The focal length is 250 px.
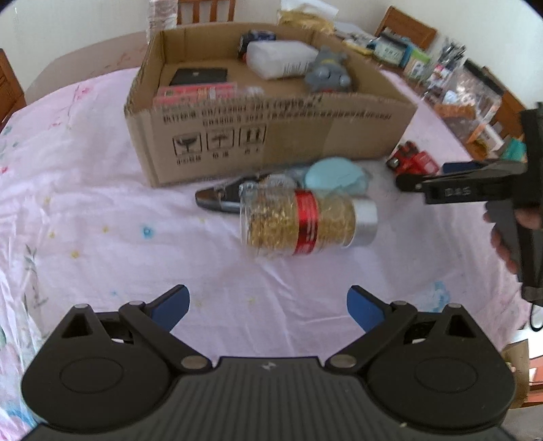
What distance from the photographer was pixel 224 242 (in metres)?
0.178

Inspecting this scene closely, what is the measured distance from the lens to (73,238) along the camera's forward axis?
15.6 centimetres

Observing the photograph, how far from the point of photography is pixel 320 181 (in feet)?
0.641

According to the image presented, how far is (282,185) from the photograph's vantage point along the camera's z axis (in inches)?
7.75

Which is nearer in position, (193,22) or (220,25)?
(220,25)

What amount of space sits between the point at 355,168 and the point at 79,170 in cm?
25.9

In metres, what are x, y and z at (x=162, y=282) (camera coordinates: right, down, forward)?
(-0.071, 0.037, 0.157)

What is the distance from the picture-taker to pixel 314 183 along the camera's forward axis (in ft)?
0.646

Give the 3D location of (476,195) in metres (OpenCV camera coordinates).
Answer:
(0.157, -0.025, 0.142)

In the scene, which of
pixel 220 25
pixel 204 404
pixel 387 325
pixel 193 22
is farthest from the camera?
pixel 193 22

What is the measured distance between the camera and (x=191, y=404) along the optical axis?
1.69 inches

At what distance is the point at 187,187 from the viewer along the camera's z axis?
19.6 centimetres

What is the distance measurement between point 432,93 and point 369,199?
1.641 feet

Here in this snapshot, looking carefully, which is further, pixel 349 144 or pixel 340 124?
pixel 349 144

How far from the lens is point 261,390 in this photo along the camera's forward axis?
0.049m

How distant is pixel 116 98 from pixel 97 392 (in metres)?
0.334

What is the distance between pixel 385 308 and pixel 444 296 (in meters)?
0.138

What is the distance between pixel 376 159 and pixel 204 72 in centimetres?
22.8

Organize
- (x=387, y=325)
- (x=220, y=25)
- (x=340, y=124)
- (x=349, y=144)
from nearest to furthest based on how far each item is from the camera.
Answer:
(x=387, y=325)
(x=340, y=124)
(x=349, y=144)
(x=220, y=25)

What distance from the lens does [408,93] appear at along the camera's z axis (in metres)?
0.385

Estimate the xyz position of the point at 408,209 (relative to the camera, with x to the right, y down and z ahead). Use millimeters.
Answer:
(139, -18, 223)

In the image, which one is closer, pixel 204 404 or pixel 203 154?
pixel 204 404
